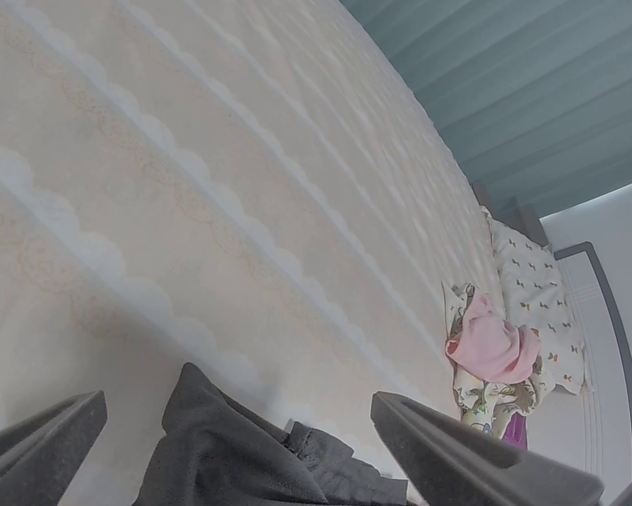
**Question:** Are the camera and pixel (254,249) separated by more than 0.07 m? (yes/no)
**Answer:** Yes.

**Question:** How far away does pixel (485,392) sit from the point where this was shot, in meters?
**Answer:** Approximately 0.388 m.

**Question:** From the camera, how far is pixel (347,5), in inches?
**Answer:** Approximately 42.3 in.

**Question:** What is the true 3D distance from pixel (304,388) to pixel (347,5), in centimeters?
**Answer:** Approximately 147.8 cm.

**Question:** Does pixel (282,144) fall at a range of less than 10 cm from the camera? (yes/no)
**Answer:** No.

